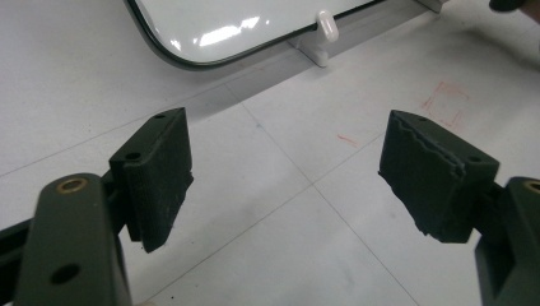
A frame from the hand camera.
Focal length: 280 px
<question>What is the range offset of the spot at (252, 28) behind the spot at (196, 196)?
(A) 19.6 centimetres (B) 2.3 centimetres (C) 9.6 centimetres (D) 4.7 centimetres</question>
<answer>B</answer>
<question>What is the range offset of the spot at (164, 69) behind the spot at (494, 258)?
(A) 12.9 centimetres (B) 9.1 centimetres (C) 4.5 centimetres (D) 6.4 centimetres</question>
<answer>A</answer>
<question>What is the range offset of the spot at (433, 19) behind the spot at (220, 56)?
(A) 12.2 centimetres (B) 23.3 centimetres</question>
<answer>A</answer>
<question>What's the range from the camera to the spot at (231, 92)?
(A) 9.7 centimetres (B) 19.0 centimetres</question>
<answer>B</answer>
